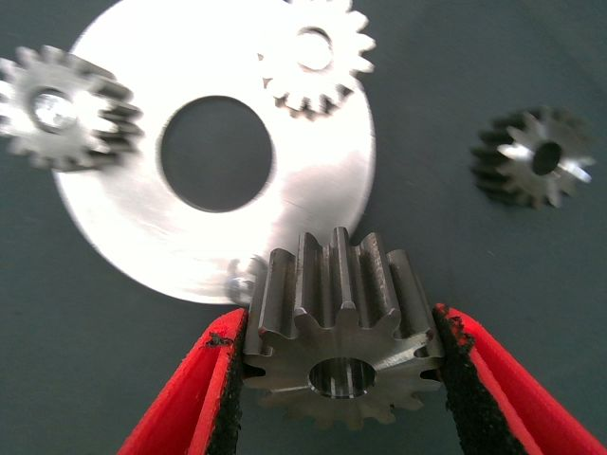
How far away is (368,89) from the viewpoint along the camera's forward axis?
0.164 meters

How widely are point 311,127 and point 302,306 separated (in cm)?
10.2

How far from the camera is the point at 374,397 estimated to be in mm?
89

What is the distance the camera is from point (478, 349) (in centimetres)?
7.6

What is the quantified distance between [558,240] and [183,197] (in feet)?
0.615

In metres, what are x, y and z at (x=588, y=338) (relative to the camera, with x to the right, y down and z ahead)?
(0.153, 0.064, 0.198)

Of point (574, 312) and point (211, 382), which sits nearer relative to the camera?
point (211, 382)

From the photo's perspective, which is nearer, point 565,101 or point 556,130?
point 556,130

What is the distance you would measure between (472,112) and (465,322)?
0.122 meters

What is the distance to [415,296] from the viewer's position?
0.086m

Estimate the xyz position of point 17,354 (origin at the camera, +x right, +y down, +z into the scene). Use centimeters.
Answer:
(-14.4, 6.5, 17.8)

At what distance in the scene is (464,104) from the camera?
0.554ft

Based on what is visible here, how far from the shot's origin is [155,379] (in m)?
0.185

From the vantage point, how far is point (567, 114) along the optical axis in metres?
0.149

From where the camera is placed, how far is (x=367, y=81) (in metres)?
0.162

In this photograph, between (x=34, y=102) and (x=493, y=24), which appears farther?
(x=493, y=24)

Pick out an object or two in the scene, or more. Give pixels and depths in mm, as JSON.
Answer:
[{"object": "smaller gear", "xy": [341, 327], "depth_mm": 78}, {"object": "plate", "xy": [313, 190], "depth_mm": 166}]

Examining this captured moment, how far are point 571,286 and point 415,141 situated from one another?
0.116 metres
